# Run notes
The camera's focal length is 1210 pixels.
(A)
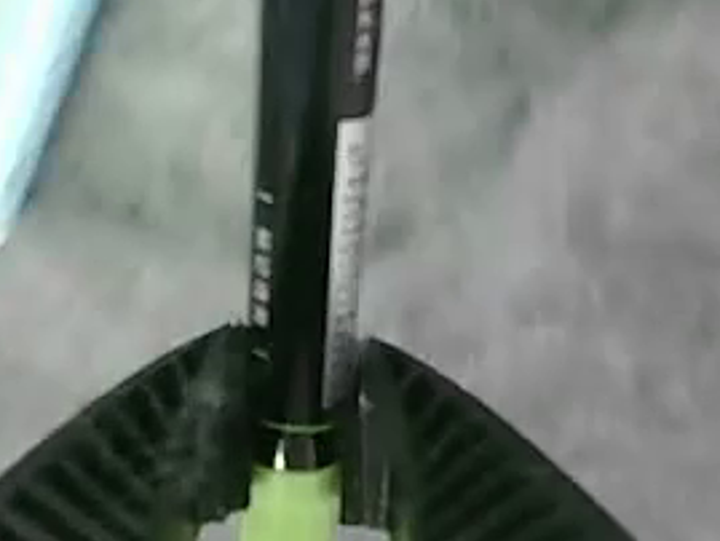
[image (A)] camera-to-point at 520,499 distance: 10.8 centimetres
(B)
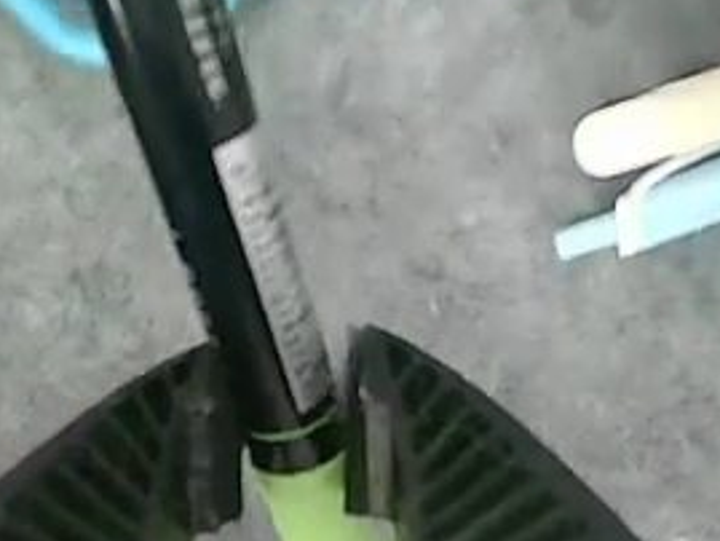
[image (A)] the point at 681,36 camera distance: 16.8 centimetres
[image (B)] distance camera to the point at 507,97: 21.7 centimetres
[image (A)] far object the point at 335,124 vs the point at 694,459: the point at 694,459
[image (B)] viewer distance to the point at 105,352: 24.3 centimetres
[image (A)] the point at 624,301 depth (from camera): 19.2 centimetres
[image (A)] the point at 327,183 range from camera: 11.2 centimetres
